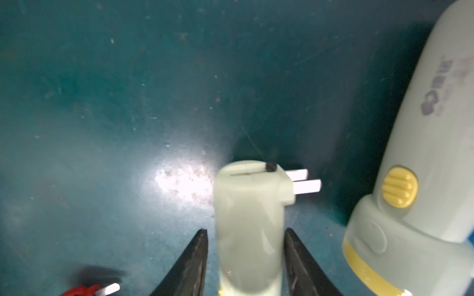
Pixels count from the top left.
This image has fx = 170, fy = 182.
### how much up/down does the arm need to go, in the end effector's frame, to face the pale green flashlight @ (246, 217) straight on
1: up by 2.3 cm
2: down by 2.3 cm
1

